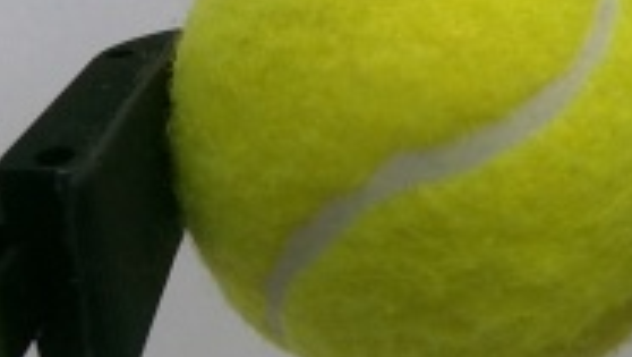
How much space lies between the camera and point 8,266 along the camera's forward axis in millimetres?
79

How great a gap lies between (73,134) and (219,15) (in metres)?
0.021

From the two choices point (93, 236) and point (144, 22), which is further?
point (144, 22)

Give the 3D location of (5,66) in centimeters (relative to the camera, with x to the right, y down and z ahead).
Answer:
(-10.8, -3.9, 26.7)

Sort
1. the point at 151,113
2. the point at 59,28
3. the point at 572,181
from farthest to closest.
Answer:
the point at 59,28, the point at 151,113, the point at 572,181

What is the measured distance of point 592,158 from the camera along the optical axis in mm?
71

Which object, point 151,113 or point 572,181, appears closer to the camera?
point 572,181

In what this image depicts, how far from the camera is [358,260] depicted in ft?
0.254

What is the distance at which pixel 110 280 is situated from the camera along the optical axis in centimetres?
8.3

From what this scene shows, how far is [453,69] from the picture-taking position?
70 mm

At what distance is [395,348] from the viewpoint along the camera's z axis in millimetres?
80

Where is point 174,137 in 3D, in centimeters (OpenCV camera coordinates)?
(-1.8, -0.5, 9.6)

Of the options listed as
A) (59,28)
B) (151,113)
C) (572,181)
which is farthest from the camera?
(59,28)

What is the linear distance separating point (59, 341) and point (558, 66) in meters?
0.061

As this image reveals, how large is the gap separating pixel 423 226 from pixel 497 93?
0.015 metres

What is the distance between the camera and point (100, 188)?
0.259ft

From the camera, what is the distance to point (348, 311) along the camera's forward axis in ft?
0.264

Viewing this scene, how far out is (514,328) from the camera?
76 mm

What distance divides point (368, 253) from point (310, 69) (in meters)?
0.020

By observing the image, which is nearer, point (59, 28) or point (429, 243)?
point (429, 243)

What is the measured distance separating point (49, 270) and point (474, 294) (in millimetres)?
44

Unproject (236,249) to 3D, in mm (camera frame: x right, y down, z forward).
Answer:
(-9, 8, 88)
